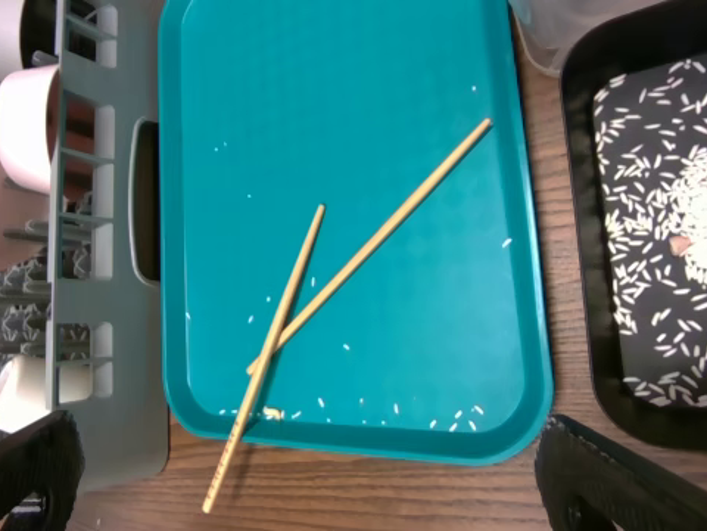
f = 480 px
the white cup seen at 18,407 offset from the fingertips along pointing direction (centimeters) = 20.9
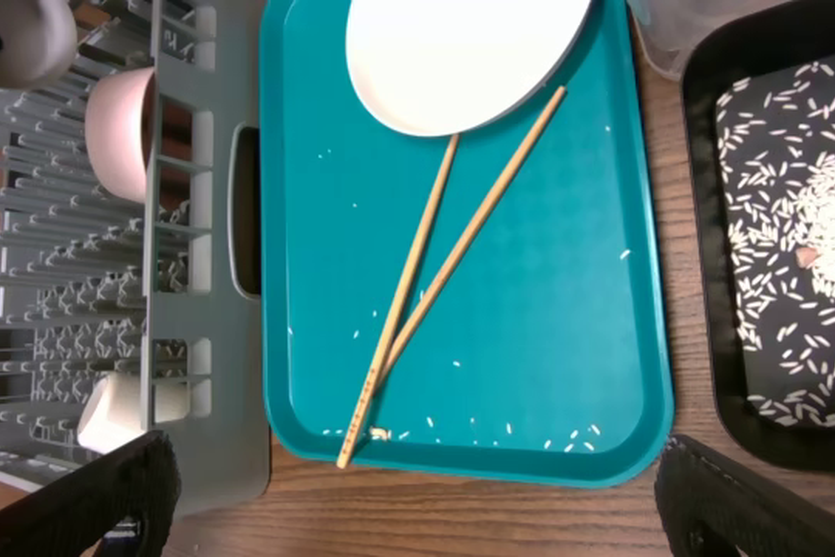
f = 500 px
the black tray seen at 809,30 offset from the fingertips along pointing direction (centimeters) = 16.5
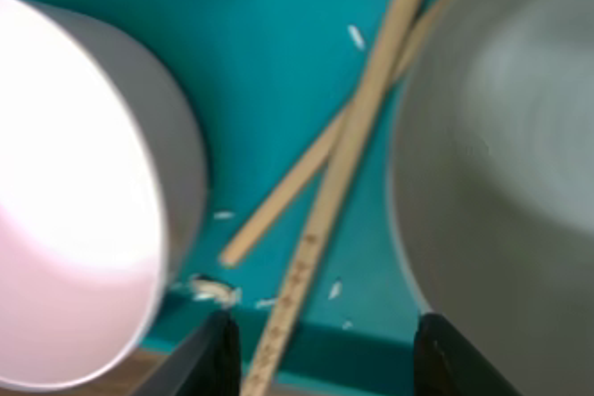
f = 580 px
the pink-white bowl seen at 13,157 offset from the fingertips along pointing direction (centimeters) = 11.2
